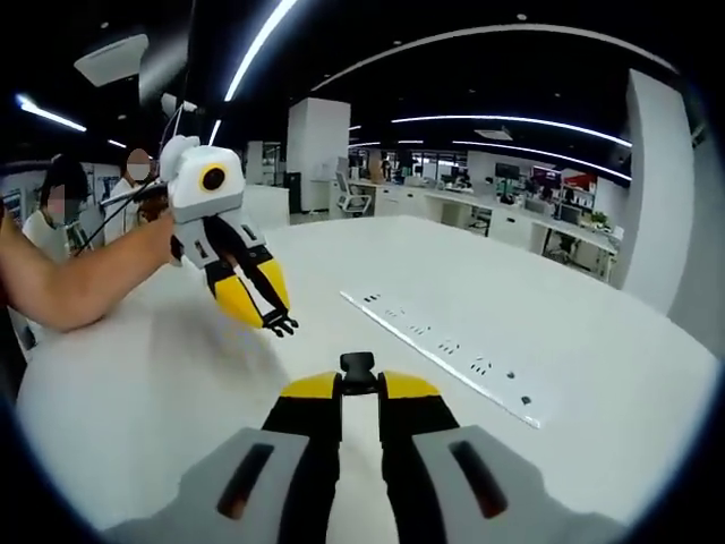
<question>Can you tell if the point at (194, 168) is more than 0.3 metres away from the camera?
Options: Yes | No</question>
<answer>No</answer>
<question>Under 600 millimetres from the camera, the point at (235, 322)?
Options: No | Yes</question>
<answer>Yes</answer>
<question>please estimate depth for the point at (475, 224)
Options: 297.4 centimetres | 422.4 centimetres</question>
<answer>297.4 centimetres</answer>
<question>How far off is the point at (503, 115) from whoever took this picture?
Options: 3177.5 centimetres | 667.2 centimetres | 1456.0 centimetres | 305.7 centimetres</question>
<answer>305.7 centimetres</answer>
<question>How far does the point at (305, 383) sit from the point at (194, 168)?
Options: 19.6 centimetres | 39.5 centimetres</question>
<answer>19.6 centimetres</answer>
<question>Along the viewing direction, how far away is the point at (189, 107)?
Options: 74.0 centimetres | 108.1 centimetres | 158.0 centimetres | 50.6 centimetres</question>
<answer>108.1 centimetres</answer>
